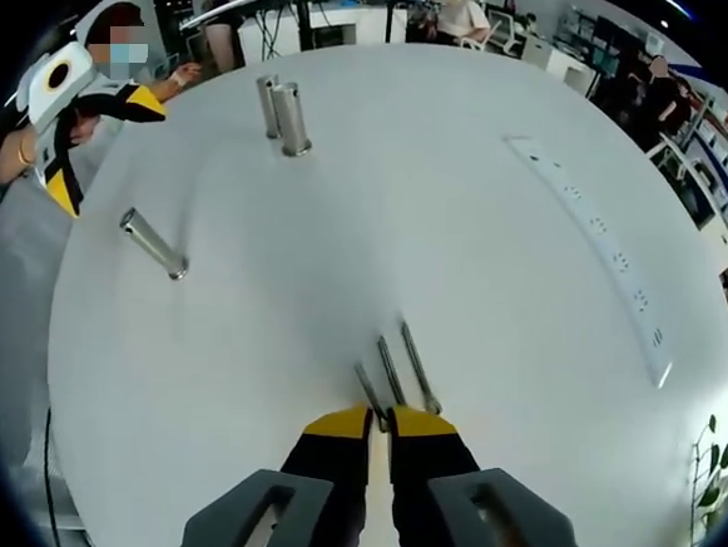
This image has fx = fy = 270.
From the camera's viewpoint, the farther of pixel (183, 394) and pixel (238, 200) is pixel (238, 200).
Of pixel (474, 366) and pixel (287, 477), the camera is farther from pixel (474, 366).
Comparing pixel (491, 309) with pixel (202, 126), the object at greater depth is pixel (202, 126).
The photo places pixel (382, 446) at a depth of 11.8cm.
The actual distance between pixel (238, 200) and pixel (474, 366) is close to 21.2cm.
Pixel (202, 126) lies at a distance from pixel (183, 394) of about 33.0cm.
